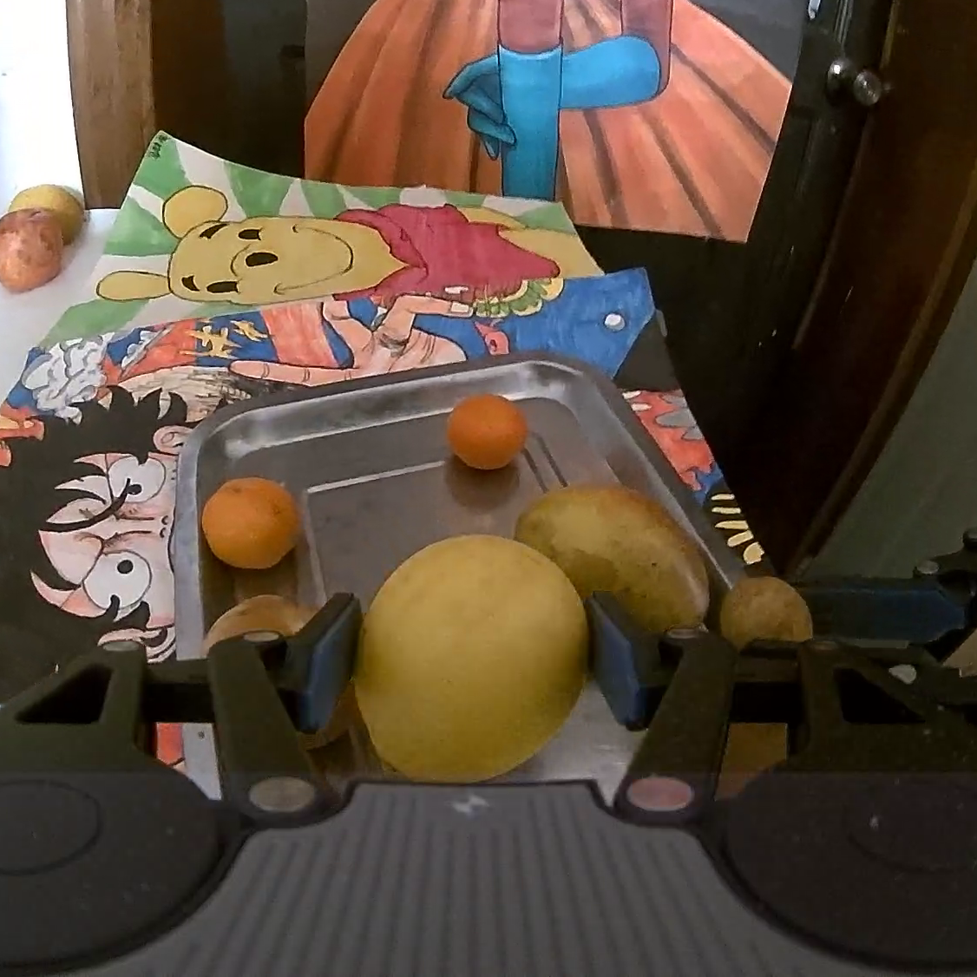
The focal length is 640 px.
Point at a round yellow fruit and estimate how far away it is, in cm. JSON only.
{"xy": [473, 645], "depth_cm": 12.6}
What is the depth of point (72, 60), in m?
0.378
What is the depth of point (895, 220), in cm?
65.3
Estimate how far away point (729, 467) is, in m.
1.111
